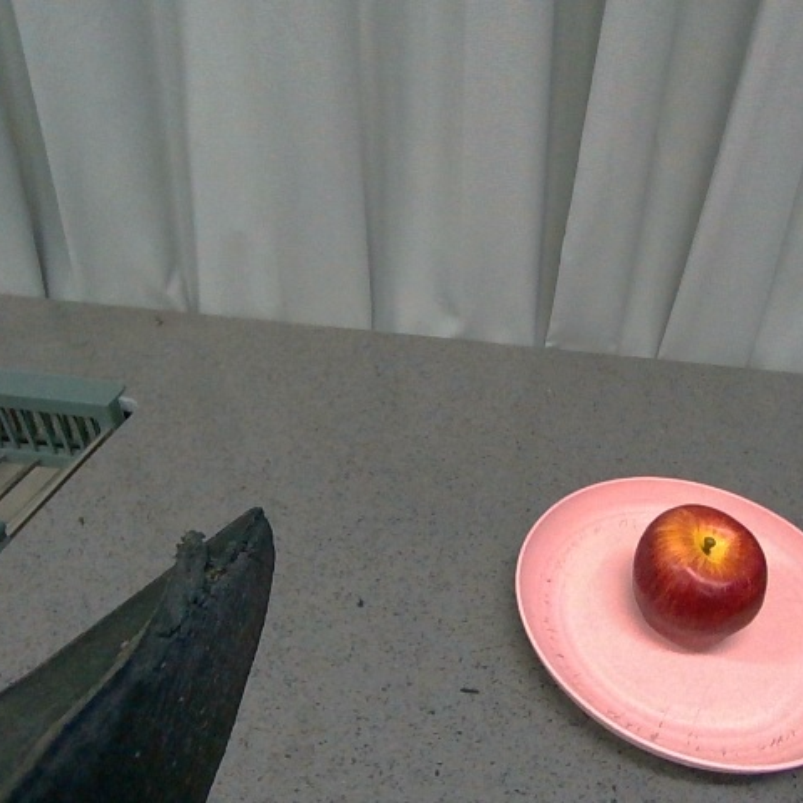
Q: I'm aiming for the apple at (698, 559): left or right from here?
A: Right
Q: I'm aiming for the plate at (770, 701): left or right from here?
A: Right
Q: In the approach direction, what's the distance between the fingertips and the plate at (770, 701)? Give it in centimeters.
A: Roughly 17cm
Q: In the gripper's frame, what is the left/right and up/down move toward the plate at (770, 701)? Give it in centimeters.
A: 16cm right and 28cm down
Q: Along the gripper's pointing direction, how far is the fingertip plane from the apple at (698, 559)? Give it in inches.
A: Roughly 8in
